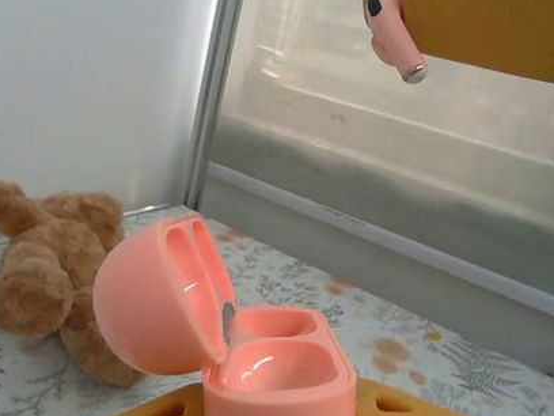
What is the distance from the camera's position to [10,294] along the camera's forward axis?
0.40 m

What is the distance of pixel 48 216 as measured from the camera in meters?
0.56

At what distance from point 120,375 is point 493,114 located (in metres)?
0.62

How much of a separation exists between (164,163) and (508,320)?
0.62 meters

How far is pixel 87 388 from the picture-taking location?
45.9cm

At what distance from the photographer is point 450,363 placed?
64.6 cm

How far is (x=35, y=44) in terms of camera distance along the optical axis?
26.52 inches

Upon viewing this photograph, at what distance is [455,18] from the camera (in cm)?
12.2

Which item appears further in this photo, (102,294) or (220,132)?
(220,132)

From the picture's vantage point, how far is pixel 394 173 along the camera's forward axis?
2.821 ft

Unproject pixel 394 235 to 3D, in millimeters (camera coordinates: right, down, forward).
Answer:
(191, 45, 871)

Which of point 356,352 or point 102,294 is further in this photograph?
point 356,352

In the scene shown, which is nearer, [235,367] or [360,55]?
[235,367]

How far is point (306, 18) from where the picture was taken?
88.3 cm

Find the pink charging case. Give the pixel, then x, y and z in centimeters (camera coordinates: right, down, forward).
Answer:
(276, 396), at (0.0, 2.3, 6.5)

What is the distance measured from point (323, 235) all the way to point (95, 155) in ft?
1.31

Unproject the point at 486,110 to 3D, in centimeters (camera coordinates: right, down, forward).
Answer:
(30.4, -14.0, 77.6)

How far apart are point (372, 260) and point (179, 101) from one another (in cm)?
43.1
